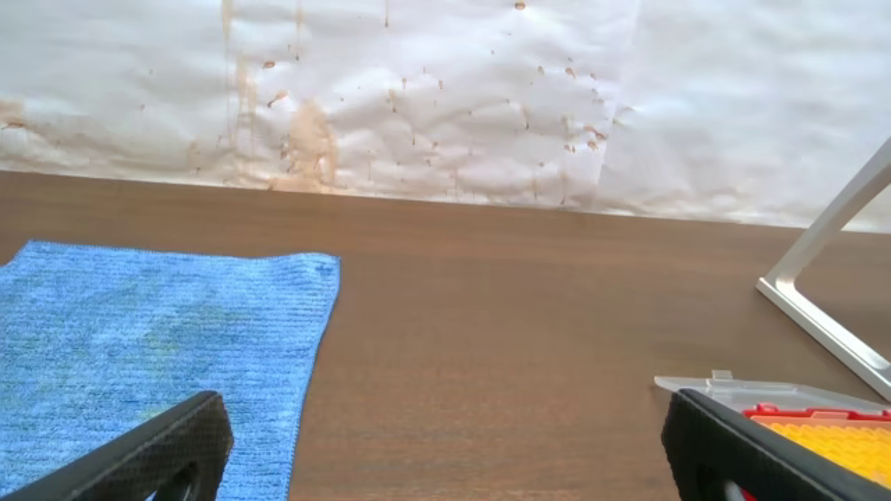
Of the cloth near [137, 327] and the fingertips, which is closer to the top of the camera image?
the cloth near [137, 327]

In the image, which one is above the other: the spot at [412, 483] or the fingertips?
the fingertips

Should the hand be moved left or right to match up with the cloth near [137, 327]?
left

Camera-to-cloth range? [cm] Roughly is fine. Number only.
34

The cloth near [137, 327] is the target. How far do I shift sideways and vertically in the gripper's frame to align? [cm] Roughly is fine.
left 24 and down 13

